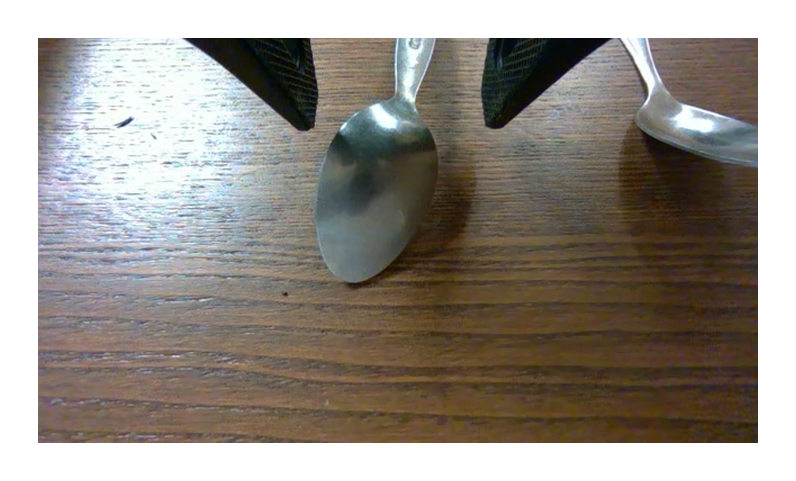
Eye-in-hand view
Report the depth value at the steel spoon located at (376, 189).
9.1 centimetres.
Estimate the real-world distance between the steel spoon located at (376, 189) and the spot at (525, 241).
4.0 centimetres.
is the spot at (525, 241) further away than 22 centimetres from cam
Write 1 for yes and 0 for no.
0
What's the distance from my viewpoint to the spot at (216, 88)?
11.7 centimetres.
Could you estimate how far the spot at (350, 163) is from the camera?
9.4 centimetres.
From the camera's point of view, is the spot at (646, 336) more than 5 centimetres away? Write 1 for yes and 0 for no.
1
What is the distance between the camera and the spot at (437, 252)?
9.3 centimetres.
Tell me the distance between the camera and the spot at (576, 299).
8.7 centimetres.
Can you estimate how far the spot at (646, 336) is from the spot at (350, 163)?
8.2 centimetres.
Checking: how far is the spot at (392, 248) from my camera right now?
9.0 centimetres.
